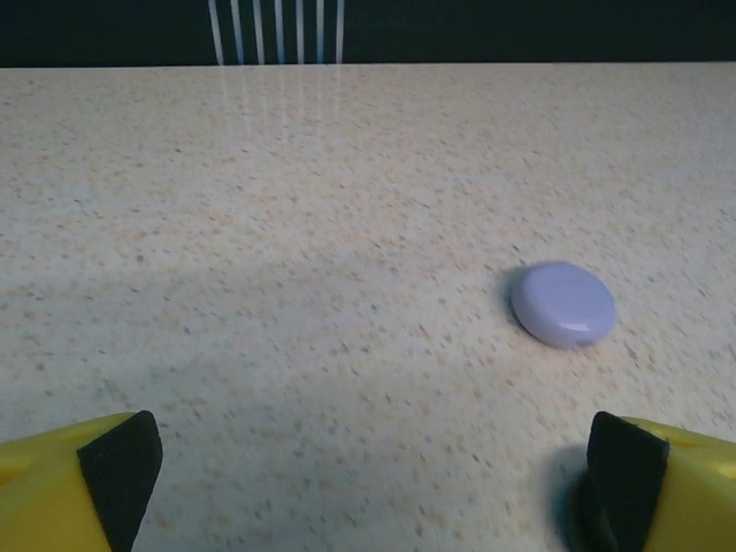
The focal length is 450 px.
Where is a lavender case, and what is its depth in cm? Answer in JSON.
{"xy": [562, 304], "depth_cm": 21.4}
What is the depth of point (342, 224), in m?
0.269
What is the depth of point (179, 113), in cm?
34.3
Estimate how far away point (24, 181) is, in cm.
27.3
